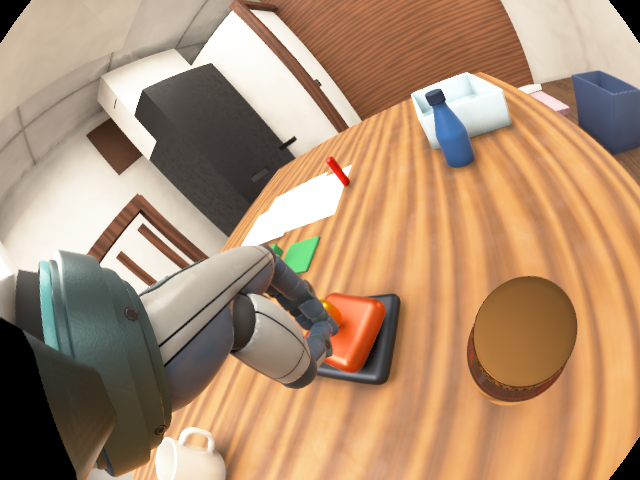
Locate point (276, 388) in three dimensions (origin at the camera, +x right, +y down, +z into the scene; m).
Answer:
(-0.062, 0.212, 0.271)

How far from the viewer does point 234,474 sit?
0.182m

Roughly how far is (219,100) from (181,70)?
0.834 m

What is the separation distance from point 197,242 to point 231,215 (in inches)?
29.66

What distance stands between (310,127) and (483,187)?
6.739ft

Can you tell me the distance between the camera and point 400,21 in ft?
4.684

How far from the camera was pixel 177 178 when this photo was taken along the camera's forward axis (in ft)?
5.621

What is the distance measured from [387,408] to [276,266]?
18.3 cm

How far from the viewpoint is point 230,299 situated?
74 millimetres

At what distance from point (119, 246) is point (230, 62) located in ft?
6.862

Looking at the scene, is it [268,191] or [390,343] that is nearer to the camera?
[390,343]

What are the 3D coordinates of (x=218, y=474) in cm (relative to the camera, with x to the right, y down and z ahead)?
(-14.7, 33.9, 17.4)

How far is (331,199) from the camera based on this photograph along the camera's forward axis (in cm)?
55.9

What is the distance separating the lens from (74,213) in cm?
121.3

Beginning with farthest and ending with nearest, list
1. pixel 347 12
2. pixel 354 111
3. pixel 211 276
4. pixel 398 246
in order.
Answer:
pixel 354 111
pixel 347 12
pixel 398 246
pixel 211 276

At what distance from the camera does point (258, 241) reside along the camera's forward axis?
26.14 inches

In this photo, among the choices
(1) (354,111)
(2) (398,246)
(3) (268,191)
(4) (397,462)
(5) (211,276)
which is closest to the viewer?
(5) (211,276)

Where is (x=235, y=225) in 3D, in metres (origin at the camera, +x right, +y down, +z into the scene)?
(-0.780, -0.134, 1.988)

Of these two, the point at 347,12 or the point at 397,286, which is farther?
the point at 347,12

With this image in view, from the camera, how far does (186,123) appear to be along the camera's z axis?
53.13 inches

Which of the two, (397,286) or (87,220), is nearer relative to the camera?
(397,286)

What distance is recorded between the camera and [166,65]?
1.481 meters

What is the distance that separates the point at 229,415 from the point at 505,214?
511 mm
